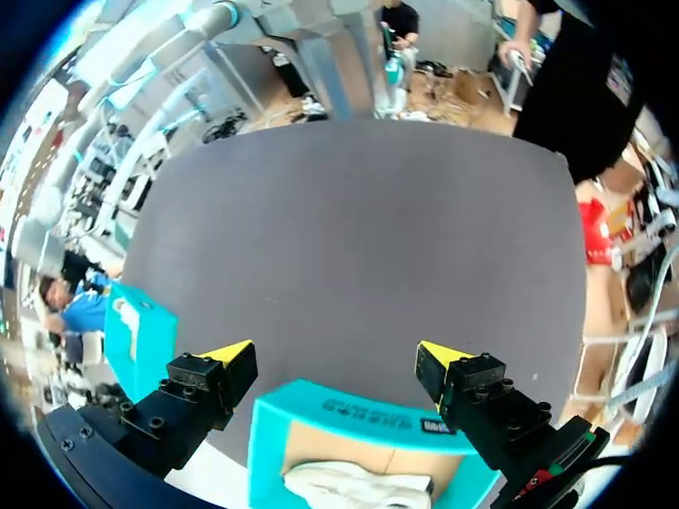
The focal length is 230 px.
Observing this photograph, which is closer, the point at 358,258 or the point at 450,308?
the point at 450,308

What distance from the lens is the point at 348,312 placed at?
39.6cm

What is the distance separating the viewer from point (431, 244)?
0.39 meters

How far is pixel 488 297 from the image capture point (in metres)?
0.33

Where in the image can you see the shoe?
[351,490]

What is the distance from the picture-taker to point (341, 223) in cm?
44.9

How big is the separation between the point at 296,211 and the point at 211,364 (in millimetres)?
445

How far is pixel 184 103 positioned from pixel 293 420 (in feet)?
14.95

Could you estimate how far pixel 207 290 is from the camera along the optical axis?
1.659 feet

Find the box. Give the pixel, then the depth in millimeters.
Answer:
[278, 445], 319 millimeters

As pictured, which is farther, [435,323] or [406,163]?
[406,163]

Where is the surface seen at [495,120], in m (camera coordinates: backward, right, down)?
(-1.196, 1.269, -1.117)

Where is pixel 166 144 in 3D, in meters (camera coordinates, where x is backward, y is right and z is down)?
(-1.249, -1.399, -0.939)

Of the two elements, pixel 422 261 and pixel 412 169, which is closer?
pixel 422 261

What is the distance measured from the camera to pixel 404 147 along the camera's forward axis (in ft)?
1.51

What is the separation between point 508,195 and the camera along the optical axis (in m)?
0.36

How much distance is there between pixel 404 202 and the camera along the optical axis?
1.389 ft

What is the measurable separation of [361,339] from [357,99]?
867mm

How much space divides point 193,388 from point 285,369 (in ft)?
1.26
